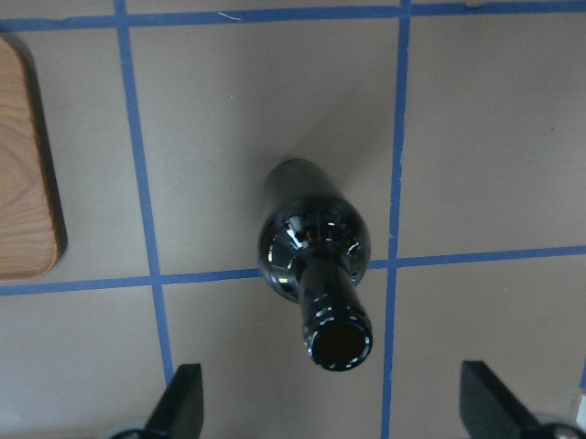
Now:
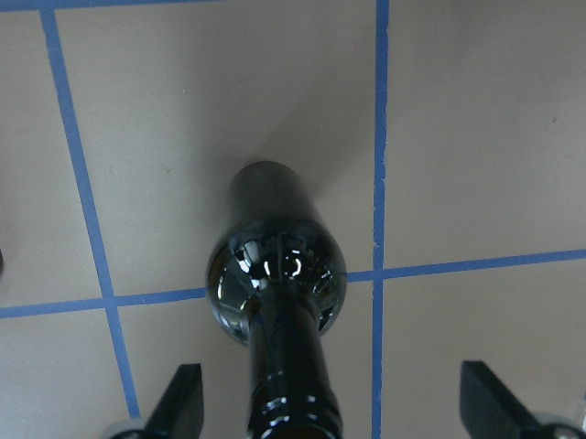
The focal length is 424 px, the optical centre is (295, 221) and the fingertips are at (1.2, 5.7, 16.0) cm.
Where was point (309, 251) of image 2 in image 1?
[342, 224]
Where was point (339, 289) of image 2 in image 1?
[363, 260]
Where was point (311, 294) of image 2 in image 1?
[345, 255]
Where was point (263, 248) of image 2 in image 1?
[304, 220]
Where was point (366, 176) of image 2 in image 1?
[384, 175]
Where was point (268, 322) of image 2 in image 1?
[313, 267]
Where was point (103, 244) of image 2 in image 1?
[154, 228]
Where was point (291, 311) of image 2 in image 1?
[329, 265]
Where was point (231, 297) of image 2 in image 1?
[280, 260]
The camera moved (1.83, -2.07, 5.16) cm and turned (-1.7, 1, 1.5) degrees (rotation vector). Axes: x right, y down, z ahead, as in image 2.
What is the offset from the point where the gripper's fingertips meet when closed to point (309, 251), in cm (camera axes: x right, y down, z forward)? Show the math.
Same point in image 1: (342, 224)
Lens distortion: small
With the camera's turn undone = (342, 224) rotated by (1.7, -1, -1.5) degrees = (334, 210)
Disparity in y = 210 - 251 = -41 px
Pixels from centre = 210 - 221 = -11 px
Depth = (focal length * move down - pixels from centre * move ahead) / disparity = (424 * (-2.07) - (-11) * 5.16) / (-41) = (-877.68 - (-56.76)) / (-41) = -820.92 / (-41) = 20.0 cm
Right of the camera = (x - centre x) * depth / focal length = (309 - 295) * 20.0 / 424 = 0.7 cm
Down from the camera = (y - centre y) * depth / focal length = (251 - 221) * 20.0 / 424 = 1.4 cm
Offset = (right, down, depth) - fingertips = (0.7, 1.4, 20.0) - (1.2, 5.7, 16.0) = (-0.5, -4.3, 4.0) cm
Is that point where the fingertips would close? no
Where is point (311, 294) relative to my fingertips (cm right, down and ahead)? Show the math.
Same point in image 1: (345, 255)
Lens distortion: small
With the camera's turn undone = (345, 255) rotated by (1.7, -1, -1.5) degrees = (338, 241)
Disparity in y = 241 - 294 = -53 px
Pixels from centre = 241 - 221 = 20 px
Depth = (focal length * move down - pixels from centre * move ahead) / disparity = (424 * (-2.07) - 20 * 5.16) / (-53) = (-877.68 - 103.2) / (-53) = -980.88 / (-53) = 18.5 cm
Right of the camera = (x - centre x) * depth / focal length = (311 - 295) * 18.5 / 424 = 0.7 cm
Down from the camera = (y - centre y) * depth / focal length = (294 - 221) * 18.5 / 424 = 3.2 cm
Offset = (right, down, depth) - fingertips = (0.7, 3.2, 18.5) - (1.2, 5.7, 16.0) = (-0.5, -2.5, 2.5) cm
Is that point where the fingertips would close? no
